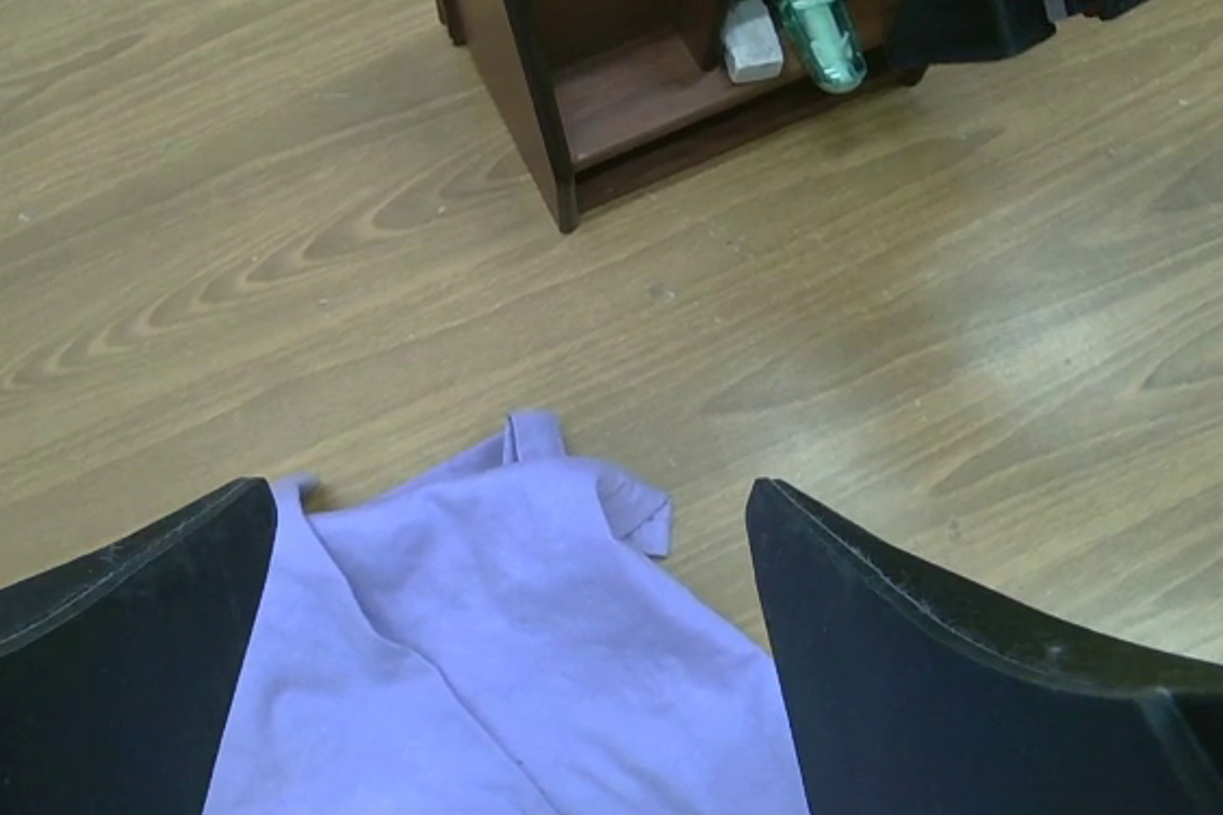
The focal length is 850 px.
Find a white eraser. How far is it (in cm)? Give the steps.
Location: (751, 44)
Edges: (722, 41), (775, 28)
Apparent span = sqrt((775 - 722)**2 + (41 - 28)**2) = 55 px
True span ~ 2.2 cm
Distance = focal length * true span / apparent span = 850 * 2.2 / 55 = 34.0 cm
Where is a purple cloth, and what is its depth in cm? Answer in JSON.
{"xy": [486, 707], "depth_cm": 31.2}
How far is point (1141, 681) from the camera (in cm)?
6.2
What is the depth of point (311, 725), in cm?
31.2
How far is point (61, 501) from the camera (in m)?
0.364
